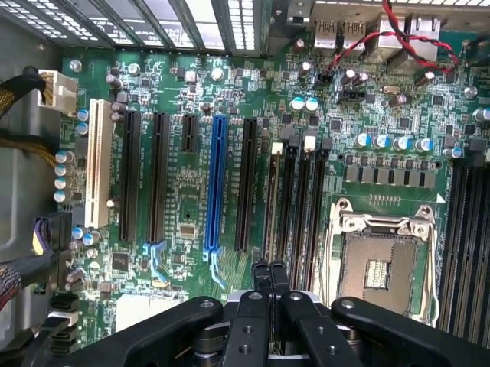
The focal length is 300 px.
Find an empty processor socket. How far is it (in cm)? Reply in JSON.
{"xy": [379, 267], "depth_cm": 20.7}
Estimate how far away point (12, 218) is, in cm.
18.7
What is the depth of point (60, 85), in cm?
19.1
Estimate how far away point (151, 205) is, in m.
0.205
